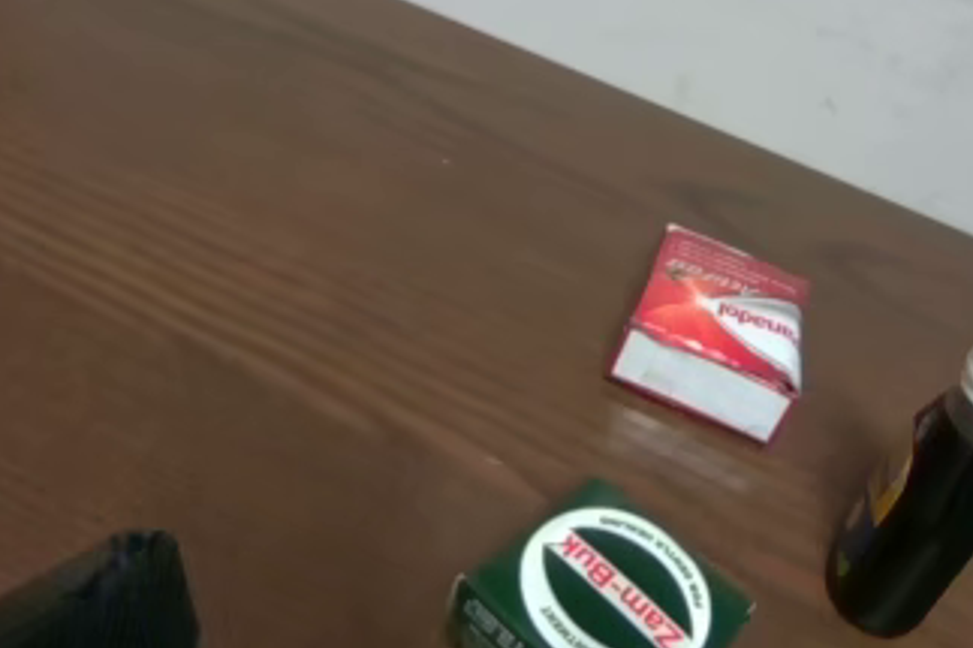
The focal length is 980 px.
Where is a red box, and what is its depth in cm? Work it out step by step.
Location: (715, 336)
Endpoints: (640, 301), (800, 365)
Span in pixels = sqrt((800 - 640)^2 + (365 - 301)^2) = 172 px
Physical span: about 6.5 cm
Depth = focal length * physical span / span in pixels = 980 * 6.5 / 172 = 37.0 cm
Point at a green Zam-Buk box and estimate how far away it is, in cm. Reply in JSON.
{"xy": [600, 619], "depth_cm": 25.7}
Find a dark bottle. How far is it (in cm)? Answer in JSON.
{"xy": [929, 510], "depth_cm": 29.7}
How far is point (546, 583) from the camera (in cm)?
26.2
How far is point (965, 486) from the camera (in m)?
0.290
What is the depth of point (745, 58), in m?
0.584
